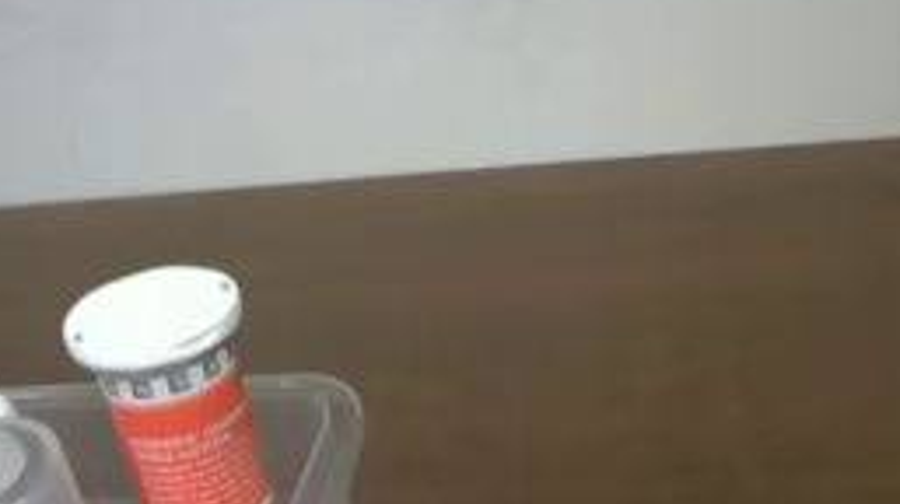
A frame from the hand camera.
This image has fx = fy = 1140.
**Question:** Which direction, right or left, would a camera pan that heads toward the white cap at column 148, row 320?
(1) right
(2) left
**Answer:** 2

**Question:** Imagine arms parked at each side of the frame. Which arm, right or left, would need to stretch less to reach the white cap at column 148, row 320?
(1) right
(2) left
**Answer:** 2

